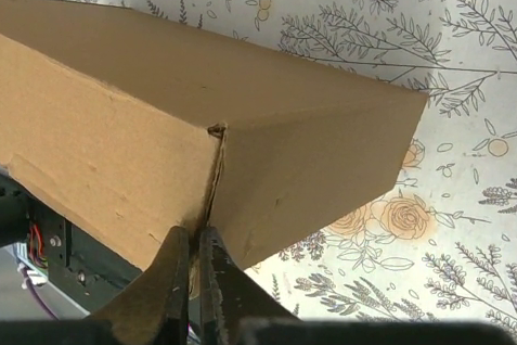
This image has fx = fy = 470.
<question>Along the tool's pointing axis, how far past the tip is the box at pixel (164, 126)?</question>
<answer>21 mm.</answer>
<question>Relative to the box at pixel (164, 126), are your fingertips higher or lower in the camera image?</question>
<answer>Lower.</answer>
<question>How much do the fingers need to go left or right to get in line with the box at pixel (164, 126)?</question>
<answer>Left by 10 mm.</answer>
